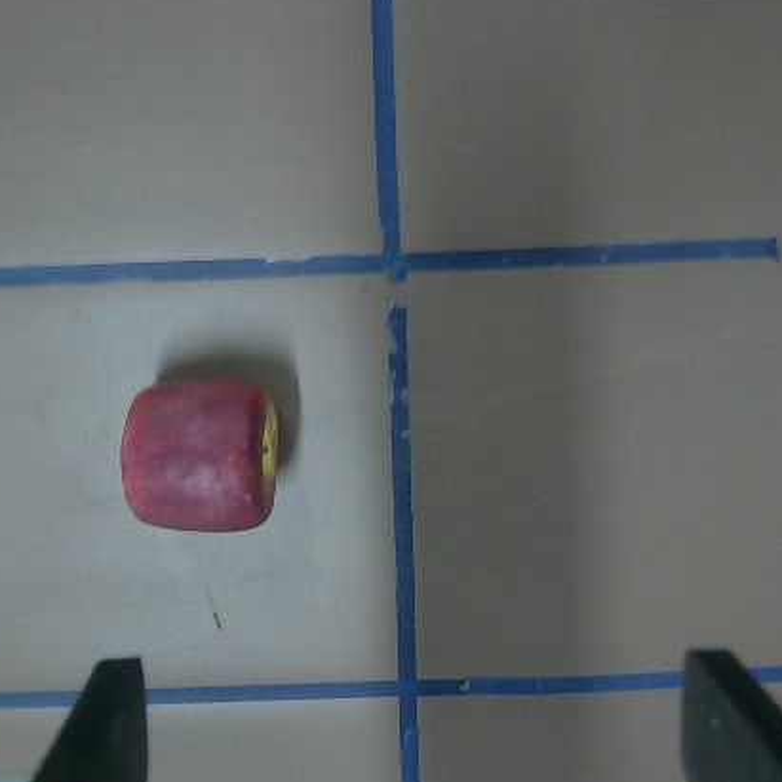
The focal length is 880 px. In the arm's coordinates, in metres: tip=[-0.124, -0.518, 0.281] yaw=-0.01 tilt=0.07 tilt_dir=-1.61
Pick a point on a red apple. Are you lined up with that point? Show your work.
Red apple: pixel (196, 453)
Going straight down, the gripper lands at: (368, 365)
Offset right in the picture ~ -0.079 m
Offset up in the picture ~ -0.027 m
Picture right, in the arm's axes = (cos(yaw), sin(yaw)) = (cos(-0.01), sin(-0.01)) = (1.000, -0.010)
Picture up, in the arm's axes = (-sin(yaw), cos(yaw)) = (0.010, 1.000)
Move = offset right * picture right + offset up * picture up = -0.079 * (1.000, -0.010) + (-0.027) * (0.010, 1.000) = (-0.079, -0.026) m
Target = tip + move = (-0.124, -0.518) + (-0.079, -0.026) = (-0.203, -0.544) m
Distance to move = sqrt((-0.079)**2 + (-0.026)**2) = 0.083 m
Lined up (within 0.02 m)? 0.083 >= 0.02, so no
